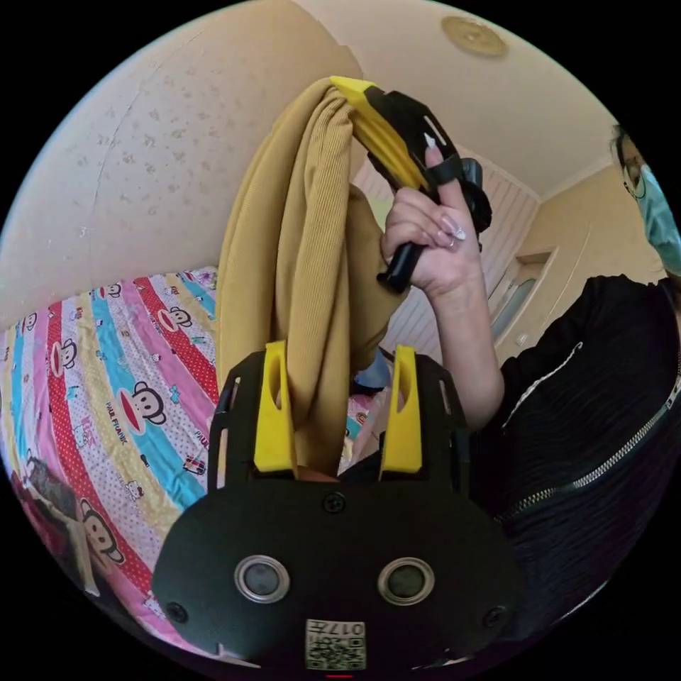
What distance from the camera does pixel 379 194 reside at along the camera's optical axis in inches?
63.83

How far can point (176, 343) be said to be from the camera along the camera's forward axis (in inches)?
22.66

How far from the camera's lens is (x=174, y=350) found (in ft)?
1.810

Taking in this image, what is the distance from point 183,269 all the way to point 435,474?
1358mm

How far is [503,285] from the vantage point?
1552 millimetres

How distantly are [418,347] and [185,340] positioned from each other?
2112 millimetres

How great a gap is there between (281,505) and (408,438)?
0.162 ft

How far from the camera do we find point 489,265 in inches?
61.65

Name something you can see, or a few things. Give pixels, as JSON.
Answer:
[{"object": "mustard-yellow ribbed knit jacket", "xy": [299, 284]}, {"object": "striped cartoon-monkey bedsheet", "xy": [107, 396]}]

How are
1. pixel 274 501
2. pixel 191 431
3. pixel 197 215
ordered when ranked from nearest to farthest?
pixel 274 501, pixel 191 431, pixel 197 215

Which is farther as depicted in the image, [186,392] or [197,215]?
[197,215]

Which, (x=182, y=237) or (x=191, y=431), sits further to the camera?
(x=182, y=237)

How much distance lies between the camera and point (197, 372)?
0.549 meters

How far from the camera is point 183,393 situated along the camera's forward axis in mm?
470

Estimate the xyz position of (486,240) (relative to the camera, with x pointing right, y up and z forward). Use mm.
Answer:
(1395, 1036, 1484)

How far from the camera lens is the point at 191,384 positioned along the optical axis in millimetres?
508

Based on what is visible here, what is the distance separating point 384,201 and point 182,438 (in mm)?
2004

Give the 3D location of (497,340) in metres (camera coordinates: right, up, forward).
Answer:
(1.314, 0.050, 1.402)
